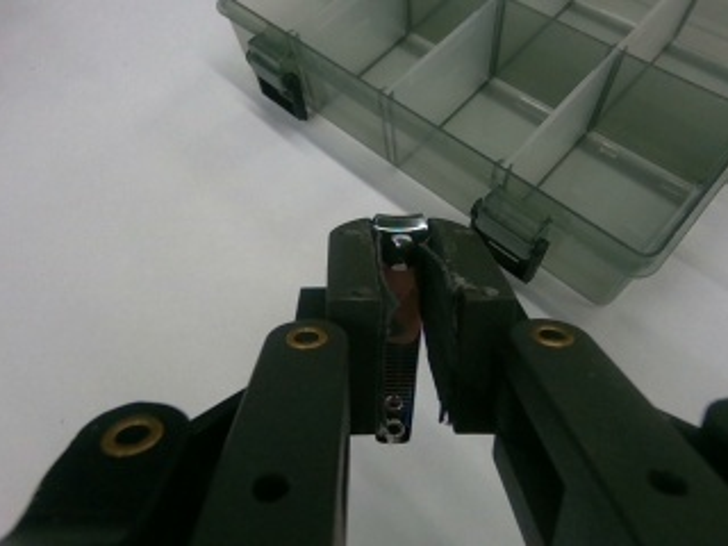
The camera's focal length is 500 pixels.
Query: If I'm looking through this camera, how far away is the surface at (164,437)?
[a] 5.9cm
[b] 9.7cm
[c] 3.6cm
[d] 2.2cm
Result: a
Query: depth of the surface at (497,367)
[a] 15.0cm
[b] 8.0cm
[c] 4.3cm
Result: b
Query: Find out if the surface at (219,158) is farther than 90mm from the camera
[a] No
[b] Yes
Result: b
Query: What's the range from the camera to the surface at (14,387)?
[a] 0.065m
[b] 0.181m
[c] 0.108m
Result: b
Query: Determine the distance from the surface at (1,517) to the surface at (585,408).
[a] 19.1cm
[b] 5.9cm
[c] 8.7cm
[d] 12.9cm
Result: a
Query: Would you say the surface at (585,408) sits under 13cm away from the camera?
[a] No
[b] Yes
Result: b
